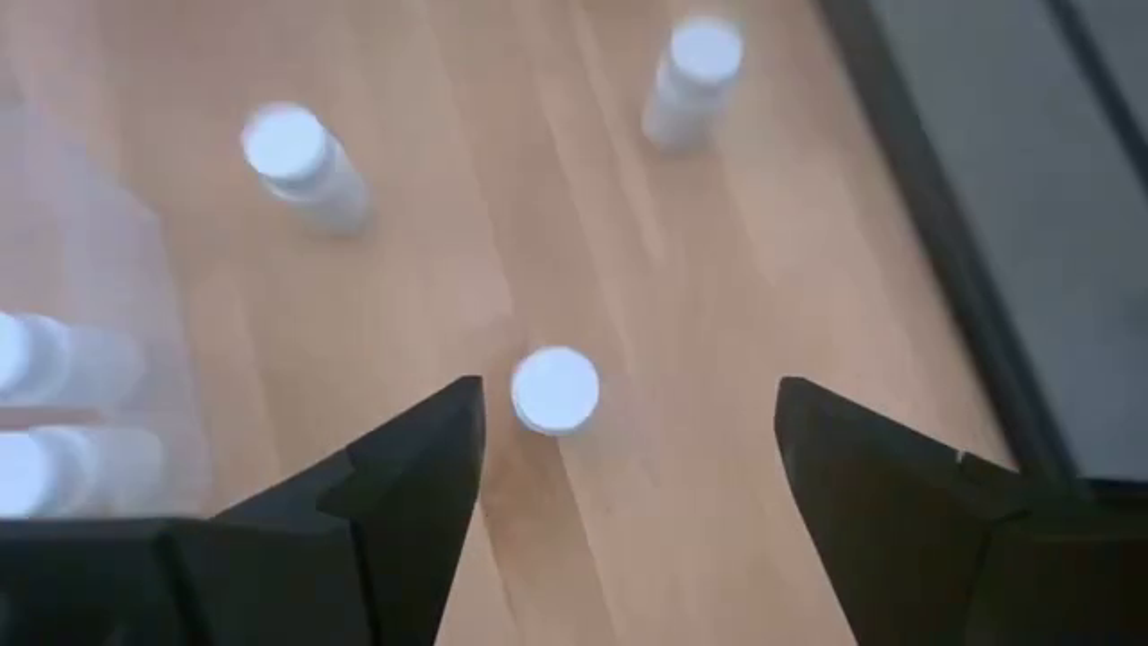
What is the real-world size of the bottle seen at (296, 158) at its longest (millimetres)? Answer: 78 millimeters
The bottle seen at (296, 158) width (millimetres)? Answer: 39 millimeters
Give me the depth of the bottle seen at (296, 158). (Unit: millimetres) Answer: 264 millimeters
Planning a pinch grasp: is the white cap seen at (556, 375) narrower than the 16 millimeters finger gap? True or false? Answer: false
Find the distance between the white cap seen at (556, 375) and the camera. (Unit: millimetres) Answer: 254 millimeters
